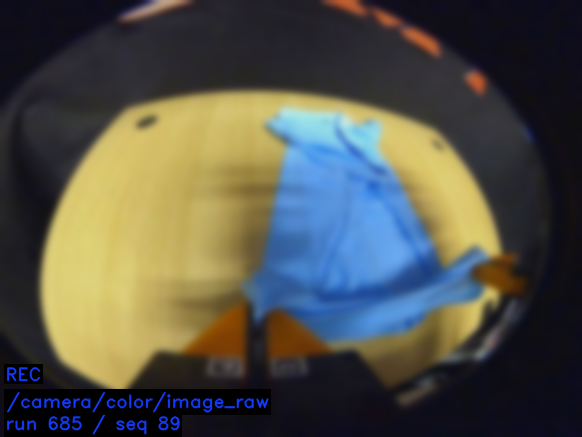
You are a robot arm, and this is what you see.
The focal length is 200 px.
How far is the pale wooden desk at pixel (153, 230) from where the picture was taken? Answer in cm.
From the lens, the pale wooden desk at pixel (153, 230) is about 20.3 centimetres away.
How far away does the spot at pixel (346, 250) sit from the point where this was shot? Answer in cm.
The camera's distance to the spot at pixel (346, 250) comes out to 22.9 centimetres.
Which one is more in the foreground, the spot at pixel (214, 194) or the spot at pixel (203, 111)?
Of the spot at pixel (214, 194) and the spot at pixel (203, 111), the camera is closer to the spot at pixel (214, 194).
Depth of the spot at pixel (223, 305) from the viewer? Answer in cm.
Along the camera's viewing axis, the spot at pixel (223, 305) is 17.9 centimetres out.
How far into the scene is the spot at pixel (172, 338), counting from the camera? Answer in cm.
Along the camera's viewing axis, the spot at pixel (172, 338) is 14.5 centimetres out.
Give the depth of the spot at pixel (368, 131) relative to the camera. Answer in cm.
Relative to the camera, the spot at pixel (368, 131) sits at a depth of 34.7 centimetres.
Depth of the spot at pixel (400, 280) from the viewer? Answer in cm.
Looking through the camera, the spot at pixel (400, 280) is about 22.1 centimetres away.
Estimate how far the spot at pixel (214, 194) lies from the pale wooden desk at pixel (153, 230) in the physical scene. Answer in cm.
A straight line from the pale wooden desk at pixel (153, 230) to the spot at pixel (214, 194) would be 9.9 centimetres long.
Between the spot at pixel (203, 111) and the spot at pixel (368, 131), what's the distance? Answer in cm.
The 3D distance between the spot at pixel (203, 111) and the spot at pixel (368, 131) comes to 36.6 centimetres.
